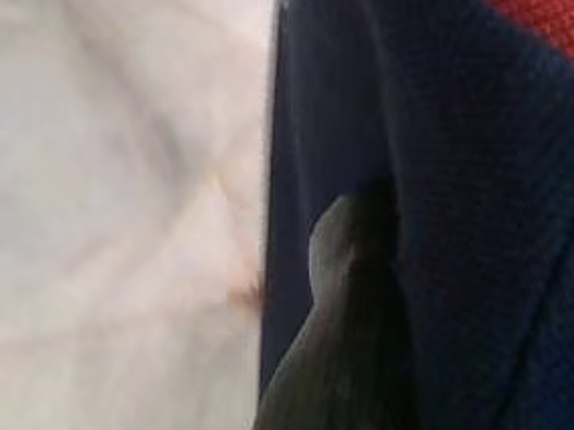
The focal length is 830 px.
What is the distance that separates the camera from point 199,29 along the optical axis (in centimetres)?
92.2

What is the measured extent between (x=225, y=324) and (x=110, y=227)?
0.160m

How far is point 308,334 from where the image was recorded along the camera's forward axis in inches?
2.74

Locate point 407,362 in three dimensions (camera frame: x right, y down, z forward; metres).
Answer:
(0.009, 0.011, 0.062)

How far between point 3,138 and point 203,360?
1.091 feet

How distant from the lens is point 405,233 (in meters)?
0.063

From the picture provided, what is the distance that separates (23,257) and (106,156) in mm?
127

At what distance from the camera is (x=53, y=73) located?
0.927 m

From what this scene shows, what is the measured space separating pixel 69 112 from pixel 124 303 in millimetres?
226

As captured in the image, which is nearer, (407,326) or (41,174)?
(407,326)

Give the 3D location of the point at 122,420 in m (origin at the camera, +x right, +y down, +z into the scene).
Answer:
(-0.143, 0.181, 0.771)

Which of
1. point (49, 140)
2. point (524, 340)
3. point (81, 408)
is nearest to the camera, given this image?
point (524, 340)

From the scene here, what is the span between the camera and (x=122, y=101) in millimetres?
902

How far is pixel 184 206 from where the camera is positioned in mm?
849

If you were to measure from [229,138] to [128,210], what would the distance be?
0.409 ft

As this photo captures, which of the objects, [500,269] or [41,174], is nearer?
[500,269]

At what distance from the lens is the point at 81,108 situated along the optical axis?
90.6 cm

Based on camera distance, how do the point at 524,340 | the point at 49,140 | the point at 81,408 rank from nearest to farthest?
1. the point at 524,340
2. the point at 81,408
3. the point at 49,140

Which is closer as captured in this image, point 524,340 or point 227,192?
point 524,340

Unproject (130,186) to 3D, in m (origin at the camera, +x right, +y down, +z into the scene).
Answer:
(-0.157, -0.030, 0.866)

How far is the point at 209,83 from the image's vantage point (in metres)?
0.894

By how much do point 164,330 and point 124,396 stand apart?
6.8 centimetres

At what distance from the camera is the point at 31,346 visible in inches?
32.44
